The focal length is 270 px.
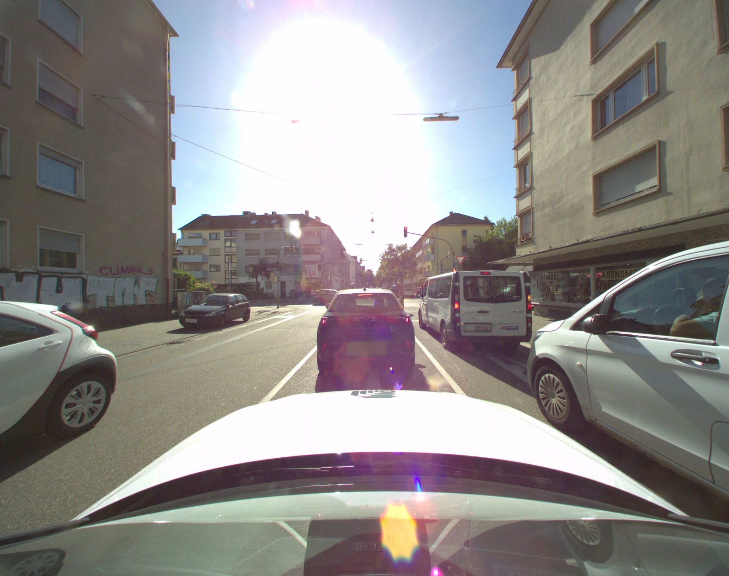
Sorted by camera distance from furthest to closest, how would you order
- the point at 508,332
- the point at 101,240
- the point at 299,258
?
the point at 299,258, the point at 101,240, the point at 508,332

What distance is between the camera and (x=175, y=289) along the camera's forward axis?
53.9ft

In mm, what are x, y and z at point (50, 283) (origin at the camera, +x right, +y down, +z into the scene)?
(-10852, -109, 9270)

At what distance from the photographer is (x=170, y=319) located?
47.6 feet

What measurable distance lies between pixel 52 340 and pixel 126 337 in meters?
0.84

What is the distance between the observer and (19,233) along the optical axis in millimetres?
8455

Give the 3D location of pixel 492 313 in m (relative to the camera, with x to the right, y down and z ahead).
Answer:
(2.83, 0.61, 6.26)

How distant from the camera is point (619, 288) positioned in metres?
2.41

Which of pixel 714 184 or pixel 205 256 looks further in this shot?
pixel 205 256

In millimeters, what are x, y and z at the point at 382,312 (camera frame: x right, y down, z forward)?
(220, 452, 4704)

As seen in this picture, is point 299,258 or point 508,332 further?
point 299,258

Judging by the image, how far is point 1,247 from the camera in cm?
841

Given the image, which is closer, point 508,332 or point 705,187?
point 508,332

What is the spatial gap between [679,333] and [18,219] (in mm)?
14728

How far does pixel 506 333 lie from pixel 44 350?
731 centimetres

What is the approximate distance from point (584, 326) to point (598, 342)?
6.5 inches

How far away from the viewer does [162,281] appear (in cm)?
1416

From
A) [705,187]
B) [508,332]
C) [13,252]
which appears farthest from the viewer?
[13,252]

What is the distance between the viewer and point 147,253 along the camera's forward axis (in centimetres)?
1328

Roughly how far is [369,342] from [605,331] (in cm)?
300

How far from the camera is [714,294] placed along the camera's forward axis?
1634mm

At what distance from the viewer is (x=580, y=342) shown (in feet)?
8.75

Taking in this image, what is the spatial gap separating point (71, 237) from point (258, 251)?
3889cm
